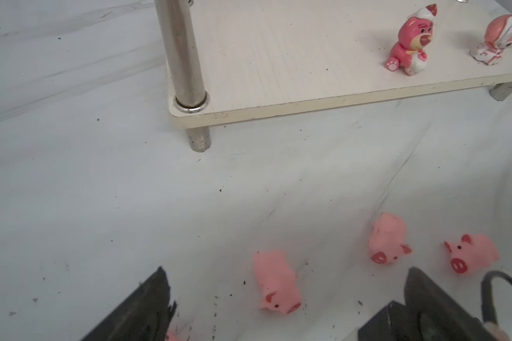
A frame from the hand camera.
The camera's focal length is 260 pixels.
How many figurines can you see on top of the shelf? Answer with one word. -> Two
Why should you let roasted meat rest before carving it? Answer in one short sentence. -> Resting helps the meat keep its juices when it is cut.
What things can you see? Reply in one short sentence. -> I can see pink toy pigs, two small pink and white figurines, a pale shelf with metal posts, and dark gripper fingers.
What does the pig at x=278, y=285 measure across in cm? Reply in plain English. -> I'd say 3.0 centimetres.
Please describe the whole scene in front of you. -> A pale shelf on metal posts stands over a white, marble-patterned surface dotted with small dark specks. Pink toy pigs lie on that surface, and pink and white figurines sit on the shelf. The dark fingers of my gripper show along the bottom edge.
